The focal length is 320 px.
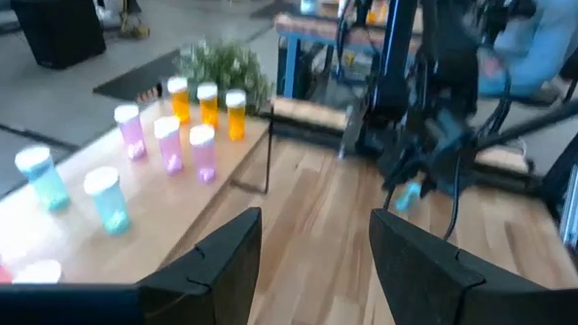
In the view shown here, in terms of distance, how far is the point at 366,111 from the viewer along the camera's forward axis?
2.167 feet

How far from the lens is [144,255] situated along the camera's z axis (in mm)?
289

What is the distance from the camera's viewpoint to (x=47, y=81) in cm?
267.4

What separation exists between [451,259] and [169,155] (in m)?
0.349

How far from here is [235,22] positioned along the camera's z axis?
440.0cm

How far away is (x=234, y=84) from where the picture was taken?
22.51 inches

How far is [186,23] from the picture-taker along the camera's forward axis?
4.214 metres

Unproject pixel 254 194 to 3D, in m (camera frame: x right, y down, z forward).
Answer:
(-0.063, 0.058, 0.578)

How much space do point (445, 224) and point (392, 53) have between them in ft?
1.066

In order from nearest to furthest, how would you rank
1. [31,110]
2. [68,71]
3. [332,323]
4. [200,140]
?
1. [200,140]
2. [332,323]
3. [31,110]
4. [68,71]

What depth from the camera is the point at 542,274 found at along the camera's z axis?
479 mm

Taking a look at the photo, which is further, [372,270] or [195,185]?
[372,270]

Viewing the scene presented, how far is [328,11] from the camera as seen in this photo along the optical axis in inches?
69.69

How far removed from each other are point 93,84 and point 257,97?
8.891ft

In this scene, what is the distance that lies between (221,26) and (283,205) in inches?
165.90

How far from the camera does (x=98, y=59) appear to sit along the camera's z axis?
3.110 m

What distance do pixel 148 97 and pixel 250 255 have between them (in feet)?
9.265

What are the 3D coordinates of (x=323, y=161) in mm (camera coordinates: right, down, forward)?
(74, -3, 673)

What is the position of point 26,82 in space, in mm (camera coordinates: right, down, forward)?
(-2171, -664, 2623)

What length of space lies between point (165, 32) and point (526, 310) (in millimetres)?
4436

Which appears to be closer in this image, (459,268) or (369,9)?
(459,268)

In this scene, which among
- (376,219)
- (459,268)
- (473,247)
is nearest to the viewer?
(459,268)

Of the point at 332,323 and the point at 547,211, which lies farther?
the point at 547,211
